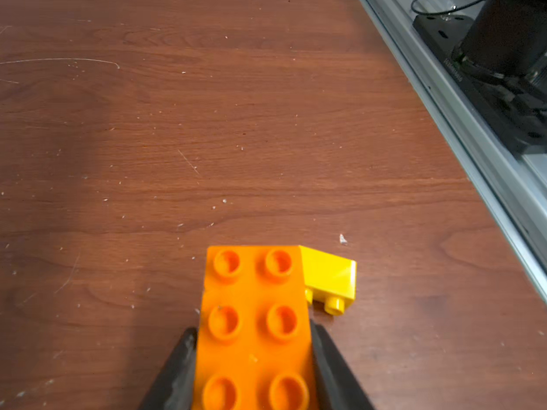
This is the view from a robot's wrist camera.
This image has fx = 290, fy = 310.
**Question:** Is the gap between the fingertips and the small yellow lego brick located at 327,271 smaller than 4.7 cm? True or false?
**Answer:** false

